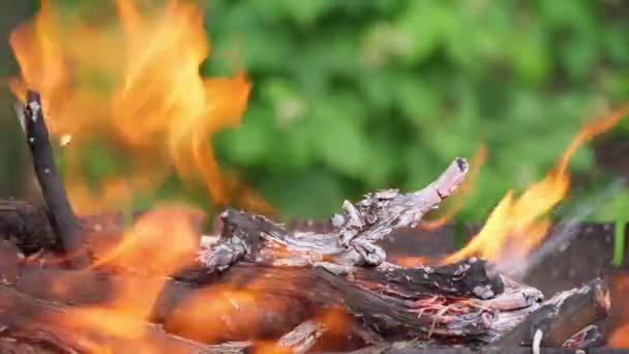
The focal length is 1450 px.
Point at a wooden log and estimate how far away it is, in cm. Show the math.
Position in the image: (52, 180)
Edge pixels: (27, 93), (79, 265)
Size in pixels = sqrt((79 - 27)**2 + (265 - 93)**2) = 180 px
True size ~ 15.0 cm
Distance = focal length * true size / size in pixels = 1450 * 15.0 / 180 = 120.8 cm
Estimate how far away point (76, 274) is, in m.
1.185
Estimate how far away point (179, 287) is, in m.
1.187
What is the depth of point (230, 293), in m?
1.186
